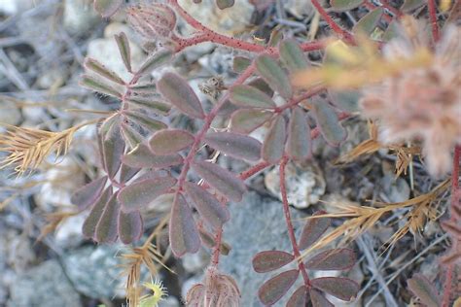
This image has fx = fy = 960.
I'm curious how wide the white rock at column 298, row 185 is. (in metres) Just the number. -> 0.009
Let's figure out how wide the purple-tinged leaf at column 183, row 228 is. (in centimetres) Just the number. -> 0.5
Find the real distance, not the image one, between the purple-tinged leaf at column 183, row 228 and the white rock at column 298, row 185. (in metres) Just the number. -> 0.055
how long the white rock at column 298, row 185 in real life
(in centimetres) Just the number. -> 1.4
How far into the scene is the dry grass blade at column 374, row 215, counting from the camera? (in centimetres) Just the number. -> 17.6
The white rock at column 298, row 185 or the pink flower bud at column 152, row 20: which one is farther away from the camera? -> white rock
